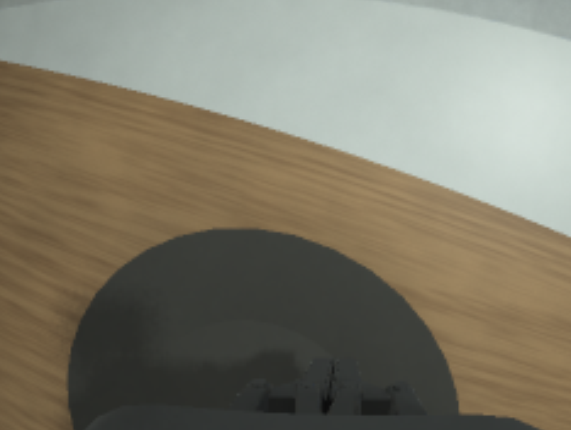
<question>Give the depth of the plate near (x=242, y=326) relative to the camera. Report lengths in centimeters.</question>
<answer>23.1</answer>
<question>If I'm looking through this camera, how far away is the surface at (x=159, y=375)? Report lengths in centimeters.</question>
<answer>24.0</answer>
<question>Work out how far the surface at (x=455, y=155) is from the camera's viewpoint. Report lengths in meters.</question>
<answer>0.215</answer>
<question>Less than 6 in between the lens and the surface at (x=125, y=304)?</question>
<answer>no</answer>
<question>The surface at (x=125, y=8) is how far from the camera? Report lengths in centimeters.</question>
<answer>23.8</answer>
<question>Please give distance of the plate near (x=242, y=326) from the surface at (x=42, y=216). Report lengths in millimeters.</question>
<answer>136</answer>
